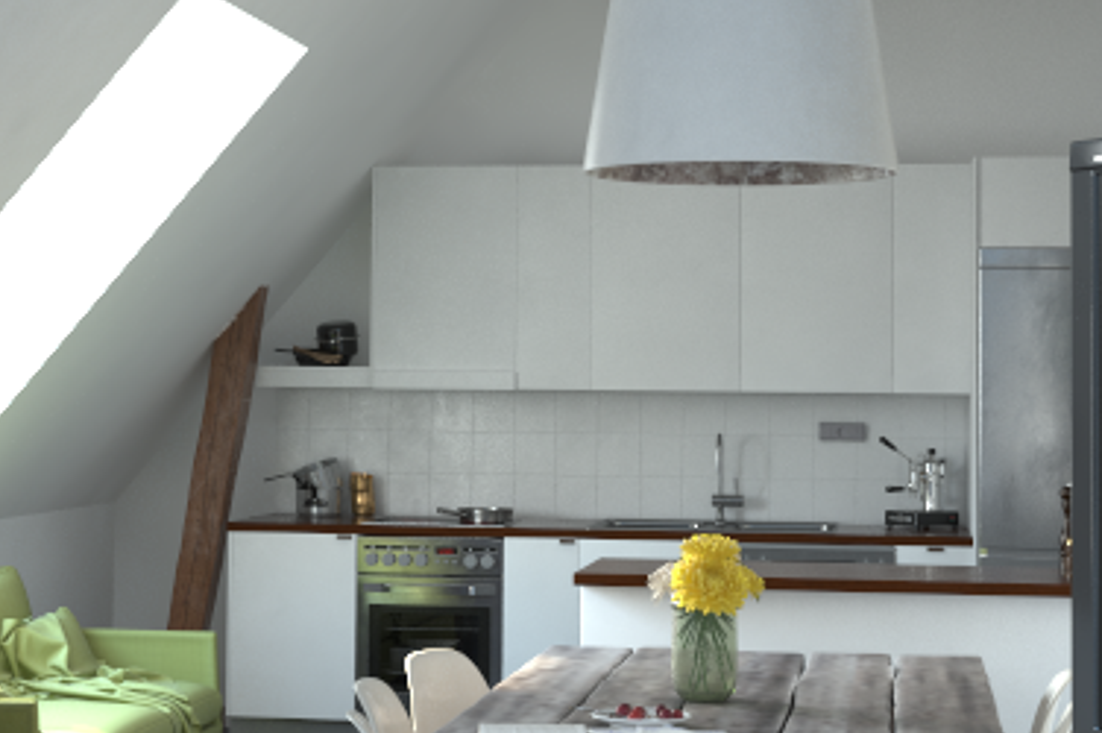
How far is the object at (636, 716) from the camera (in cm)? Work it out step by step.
Edges: (589, 717), (684, 711)
Physical size ~ 19.5 cm
Size in the image = sqrt((684 - 589)**2 + (717 - 711)**2) = 95 px
Focal length ~ 2600 px
Distance = focal length * physical size / size in the image = 2600 * 19.5 / 95 = 533.7 cm
